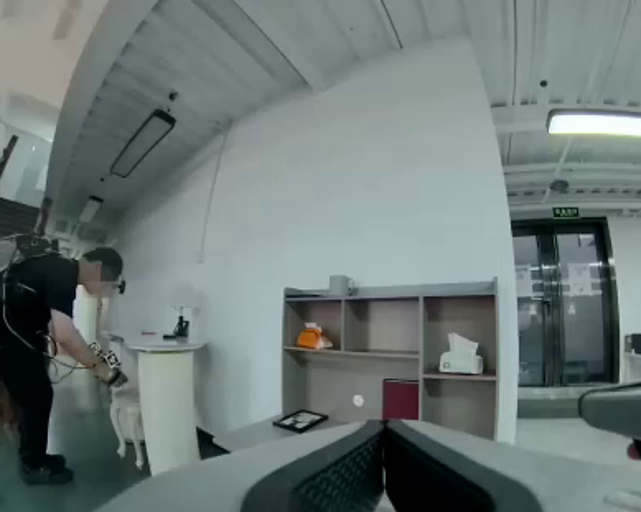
Guess how far the spot at pixel x=391, y=127 is from the lens. Roughly is fine. 121 cm
Let me know the depth of the tissue box @ x=460, y=361. Roughly is fine. 68 cm
Can you tell how far the spot at pixel x=351, y=211 is from the camera? Roughly is fine. 120 cm
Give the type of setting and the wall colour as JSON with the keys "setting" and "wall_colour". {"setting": "indoor room", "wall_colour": "white"}
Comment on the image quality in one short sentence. The image is slightly soft, with strong wide-angle distortion.
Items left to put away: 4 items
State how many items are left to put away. There are 4 items left to put away.
How much is the distance from the tissue box @ x=460, y=361 to the spot at pixel x=351, y=211? Roughly is fine. 82 cm
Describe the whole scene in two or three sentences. A grey shelf unit with open compartments stands against a tall white wall, holding a mug, tissue packs and a dark red book-like item. On the left, a person in dark clothes wearing cabled equipment leans toward a white table with a small lamp on it. Dark gripper jaws reach in from the bottom of the view, and glass doors are visible on the right.
